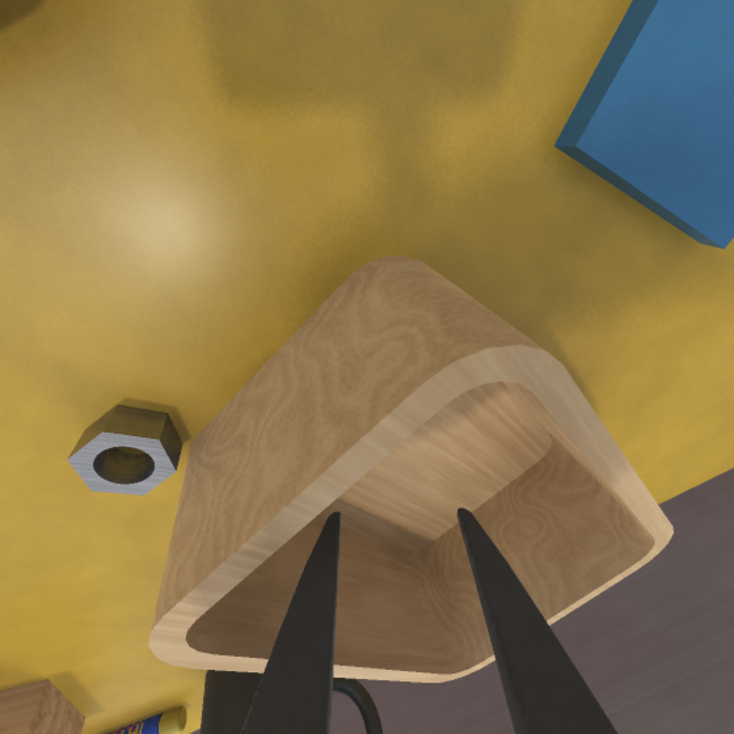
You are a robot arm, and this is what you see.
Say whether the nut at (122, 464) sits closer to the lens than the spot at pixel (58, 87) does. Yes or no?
no
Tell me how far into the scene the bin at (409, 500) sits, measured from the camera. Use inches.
7.0in
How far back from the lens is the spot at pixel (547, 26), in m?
0.090m
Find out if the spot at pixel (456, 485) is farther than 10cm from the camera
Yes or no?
yes
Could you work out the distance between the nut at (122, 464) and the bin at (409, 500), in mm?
125mm
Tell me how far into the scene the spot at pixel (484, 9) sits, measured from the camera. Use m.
0.085m
